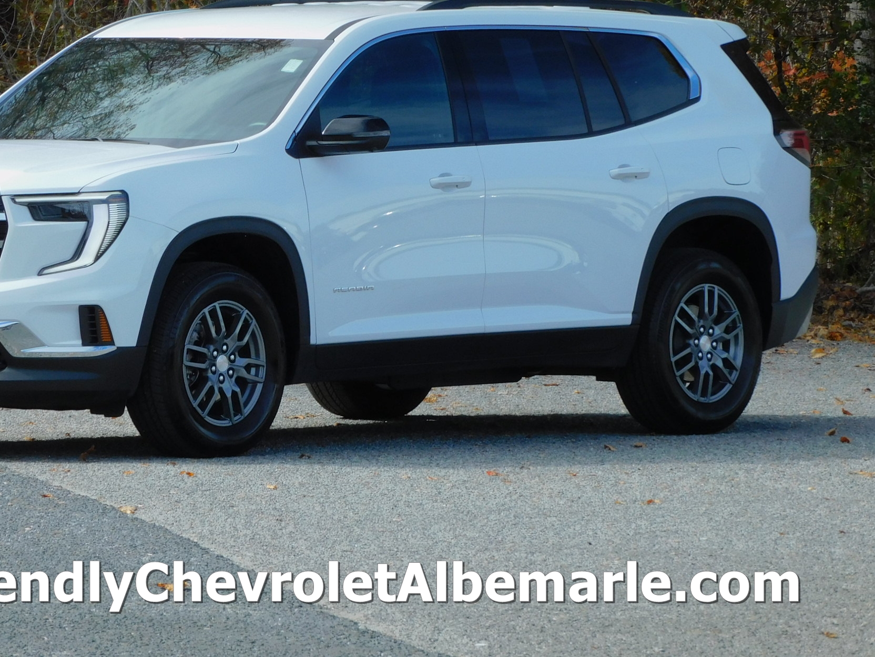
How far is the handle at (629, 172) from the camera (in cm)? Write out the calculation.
Edges: (609, 172), (650, 172)
Real size ≈ 17.0 cm
Size in pixels = 650 − 609 = 41 px
Focal length ≈ 10360 px
Distance = focal length × real size / size in pixels = 10360 × 17.0 / 41 = 4295.6 cm
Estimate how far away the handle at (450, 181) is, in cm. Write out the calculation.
Edges: (429, 182), (471, 182)
Real size ≈ 16.9 cm
Size in pixels = 471 − 429 = 42 px
Distance = focal length × real size / size in pixels = 10360 × 16.9 / 42 = 4168.7 cm
